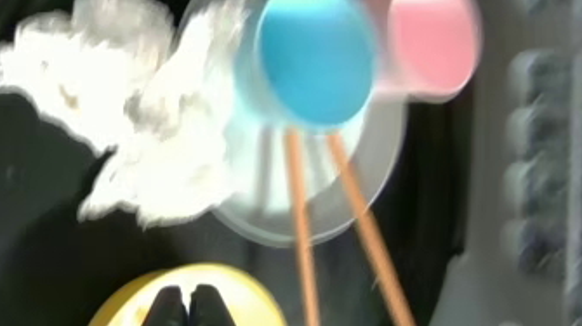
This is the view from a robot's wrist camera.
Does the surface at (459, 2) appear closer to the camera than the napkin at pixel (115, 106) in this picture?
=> no
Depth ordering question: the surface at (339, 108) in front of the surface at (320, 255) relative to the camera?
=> yes
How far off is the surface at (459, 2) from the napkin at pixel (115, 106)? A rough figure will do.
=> Estimated: 213 mm.
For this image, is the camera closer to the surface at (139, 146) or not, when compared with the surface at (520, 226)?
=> yes
